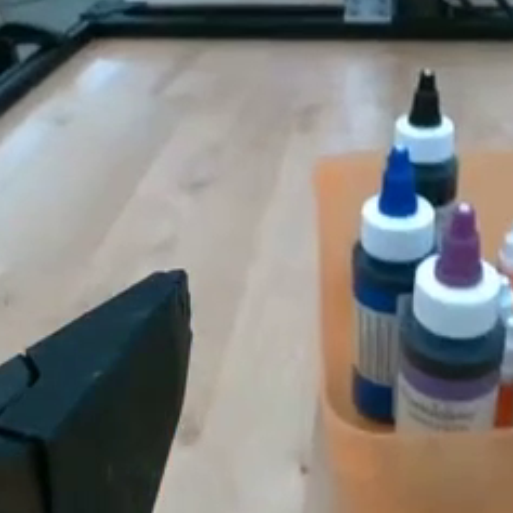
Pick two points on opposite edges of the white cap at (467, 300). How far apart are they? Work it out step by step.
Actual size ≈ 2.6 cm
Opposite edges: (415, 294), (498, 304)
Size in the image = √((498 − 415)² + (304 − 294)²) = 84 px
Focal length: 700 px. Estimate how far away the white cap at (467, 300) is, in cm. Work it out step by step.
Distance from the camera = focal length × actual size / size in the image = 700 × 2.6 / 84 = 21.7 cm
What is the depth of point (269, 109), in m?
0.594
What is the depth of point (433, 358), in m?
0.223
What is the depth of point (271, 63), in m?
0.692
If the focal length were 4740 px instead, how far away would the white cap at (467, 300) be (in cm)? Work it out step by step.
Distance from the camera = focal length × actual size / size in the image = 4740 × 2.6 / 84 = 146.7 cm
